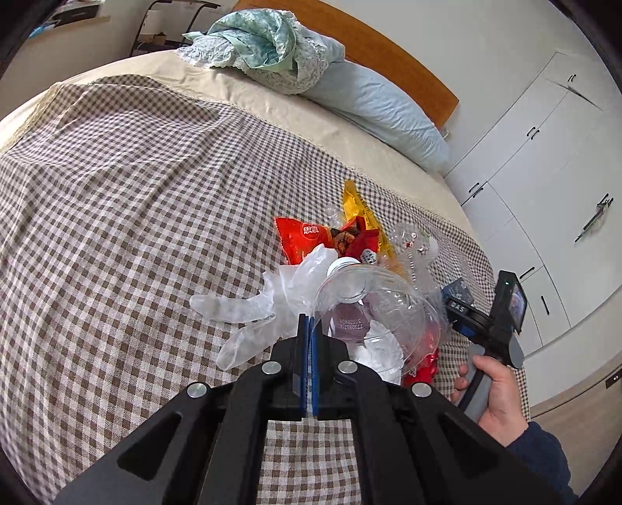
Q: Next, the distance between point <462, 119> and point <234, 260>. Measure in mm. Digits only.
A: 2190
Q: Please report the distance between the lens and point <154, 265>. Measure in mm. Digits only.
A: 182
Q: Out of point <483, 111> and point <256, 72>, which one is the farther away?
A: point <483, 111>
